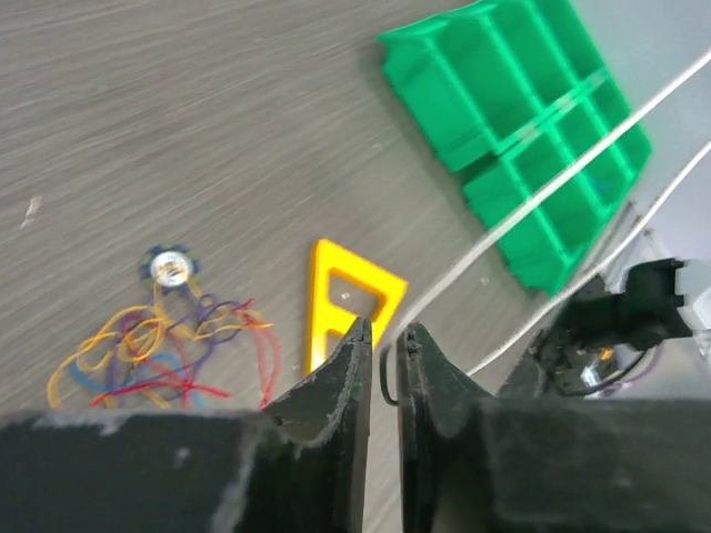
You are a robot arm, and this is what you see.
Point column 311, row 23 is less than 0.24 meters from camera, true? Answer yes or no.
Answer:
no
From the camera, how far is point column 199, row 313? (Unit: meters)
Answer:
0.376 meters
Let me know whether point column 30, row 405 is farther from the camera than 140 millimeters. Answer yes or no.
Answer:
yes
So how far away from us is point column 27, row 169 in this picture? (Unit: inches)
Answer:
13.6 inches
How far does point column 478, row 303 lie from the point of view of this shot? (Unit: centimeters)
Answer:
53.0 centimeters
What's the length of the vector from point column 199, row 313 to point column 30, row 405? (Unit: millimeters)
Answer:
115 millimeters
